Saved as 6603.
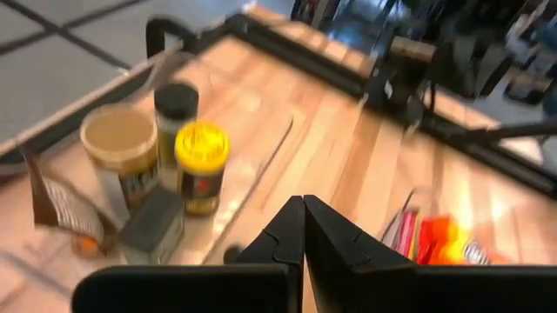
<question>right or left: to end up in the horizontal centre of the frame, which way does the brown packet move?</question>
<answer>right</answer>
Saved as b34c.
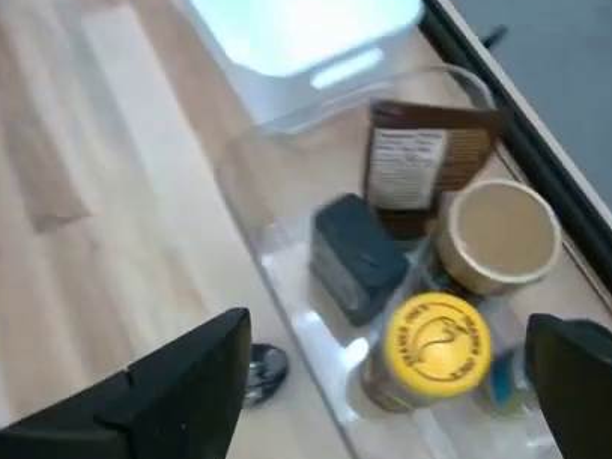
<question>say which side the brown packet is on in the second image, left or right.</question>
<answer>right</answer>
